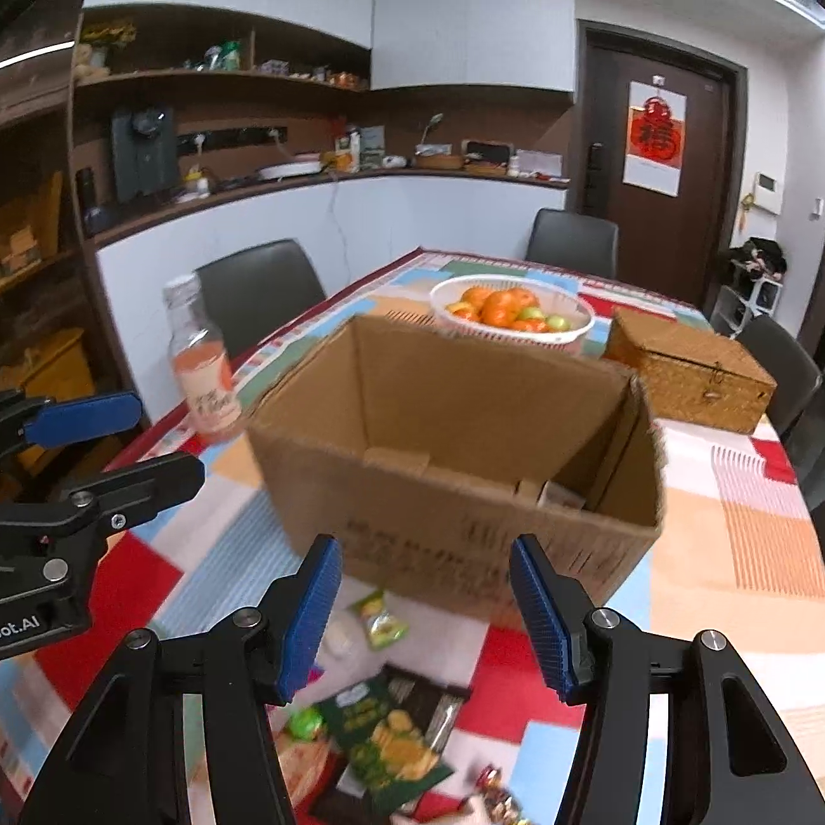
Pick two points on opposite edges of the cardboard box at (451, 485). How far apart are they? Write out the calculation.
Real size ≈ 19.3 cm
Edge pixels: (427, 601), (483, 340)
Size in the image = √((483 − 427)² + (601 − 340)²) = 267 px
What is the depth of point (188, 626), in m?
0.243
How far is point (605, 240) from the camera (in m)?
1.362
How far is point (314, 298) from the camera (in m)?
0.951
